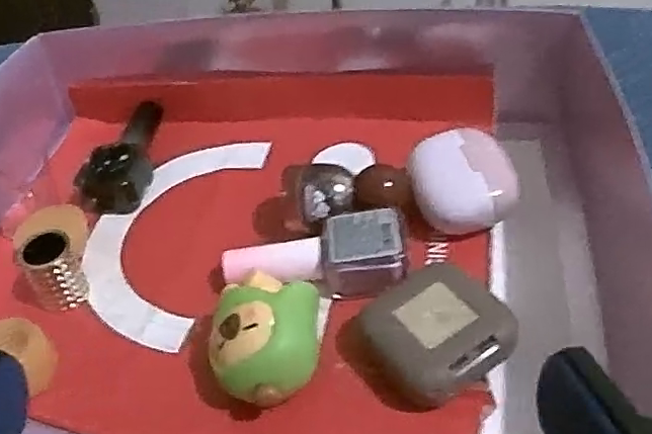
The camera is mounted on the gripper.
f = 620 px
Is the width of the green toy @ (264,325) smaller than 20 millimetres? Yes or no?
no
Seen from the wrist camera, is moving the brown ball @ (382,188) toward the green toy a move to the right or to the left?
left
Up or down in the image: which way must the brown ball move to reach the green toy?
down
